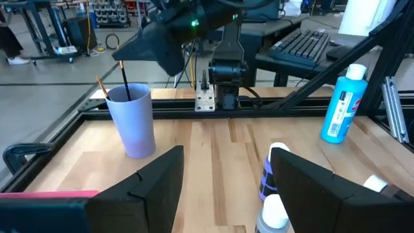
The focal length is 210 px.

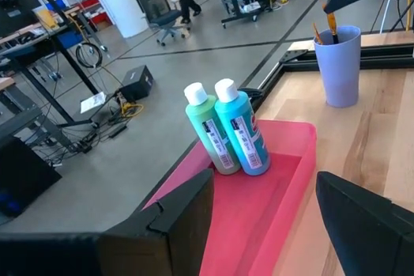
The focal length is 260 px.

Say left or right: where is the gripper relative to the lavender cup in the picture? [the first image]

right

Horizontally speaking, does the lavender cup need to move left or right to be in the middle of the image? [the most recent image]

left

